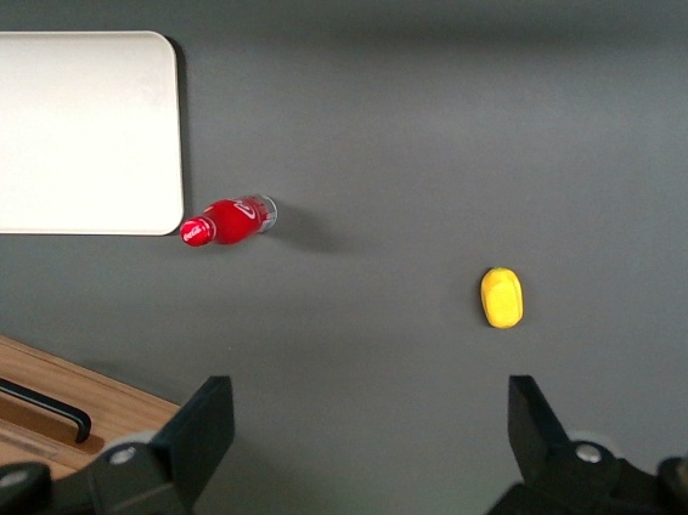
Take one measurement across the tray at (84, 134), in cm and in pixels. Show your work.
Real span ≈ 26.9 cm
Edges: (91, 32), (91, 233)
Apparent span = 233 - 32 = 201 px
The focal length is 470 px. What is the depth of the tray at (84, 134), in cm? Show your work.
Depth = focal length · real span / apparent span = 470 · 26.9 / 201 = 62.9 cm
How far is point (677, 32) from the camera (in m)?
0.588
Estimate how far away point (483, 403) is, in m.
0.656
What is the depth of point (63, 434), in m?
0.540
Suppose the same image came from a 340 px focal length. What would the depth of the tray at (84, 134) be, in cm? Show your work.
Depth = focal length · real span / apparent span = 340 · 26.9 / 201 = 45.5 cm
